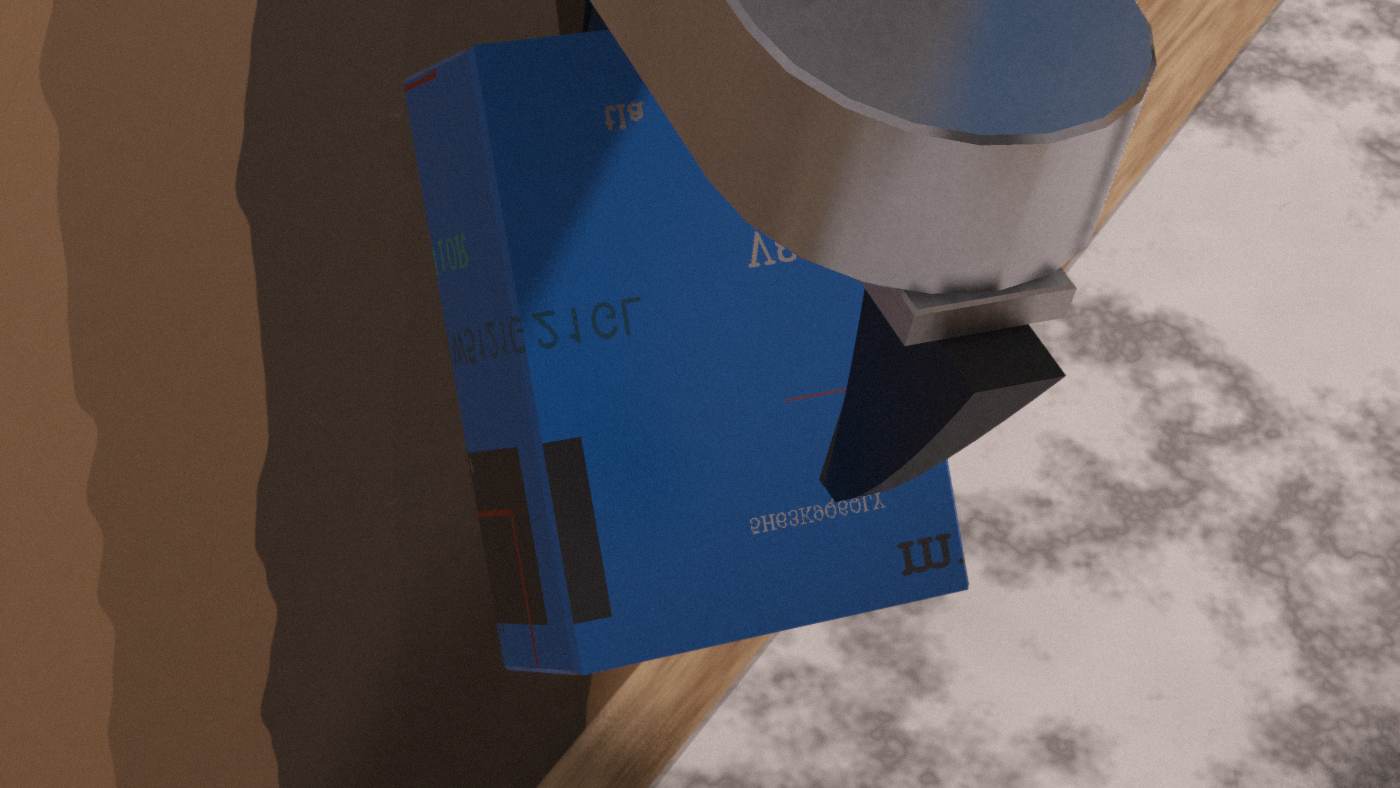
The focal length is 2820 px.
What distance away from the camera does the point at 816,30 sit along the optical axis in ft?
1.110

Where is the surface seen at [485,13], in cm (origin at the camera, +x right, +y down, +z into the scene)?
(-9.4, -16.6, 123.4)

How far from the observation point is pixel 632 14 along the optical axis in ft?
1.196

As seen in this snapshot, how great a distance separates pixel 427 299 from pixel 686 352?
0.912m

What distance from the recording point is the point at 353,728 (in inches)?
58.04

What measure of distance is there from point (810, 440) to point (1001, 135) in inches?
3.92

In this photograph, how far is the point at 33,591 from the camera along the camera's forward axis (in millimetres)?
1114

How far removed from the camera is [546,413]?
0.403 metres

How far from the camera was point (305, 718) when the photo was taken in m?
1.412

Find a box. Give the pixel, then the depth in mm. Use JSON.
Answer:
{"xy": [643, 377], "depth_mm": 410}

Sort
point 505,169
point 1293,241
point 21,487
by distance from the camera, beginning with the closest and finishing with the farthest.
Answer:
point 505,169 < point 1293,241 < point 21,487

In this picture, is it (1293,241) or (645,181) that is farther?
(1293,241)

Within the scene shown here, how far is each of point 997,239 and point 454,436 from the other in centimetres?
108.8

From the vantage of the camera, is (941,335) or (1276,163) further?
(1276,163)

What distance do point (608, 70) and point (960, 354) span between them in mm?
88

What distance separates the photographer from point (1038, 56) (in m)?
0.343

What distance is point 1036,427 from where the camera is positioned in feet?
2.476

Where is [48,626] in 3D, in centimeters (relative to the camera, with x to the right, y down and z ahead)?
(-26.3, 9.4, 113.8)
